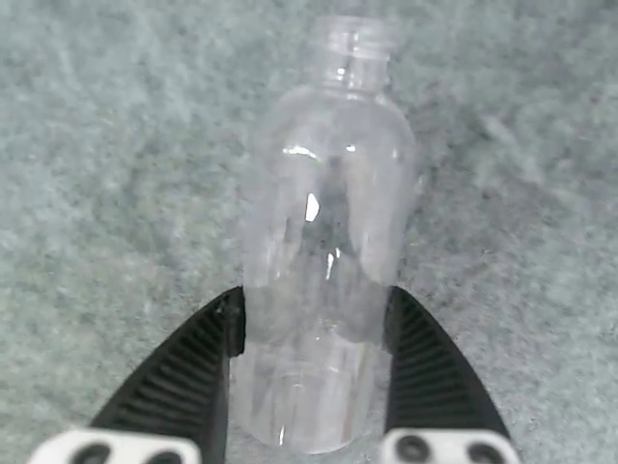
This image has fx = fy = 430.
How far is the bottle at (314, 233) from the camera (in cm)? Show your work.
Real size ~ 4.8 cm
Edge pixels: (246, 229), (402, 240)
Apparent size = sqrt((402 - 246)**2 + (240 - 229)**2) = 156 px
Depth = focal length * real size / apparent size = 430 * 4.8 / 156 = 13.2 cm
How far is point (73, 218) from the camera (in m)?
0.135
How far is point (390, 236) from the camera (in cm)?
13.0
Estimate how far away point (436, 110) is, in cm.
12.6
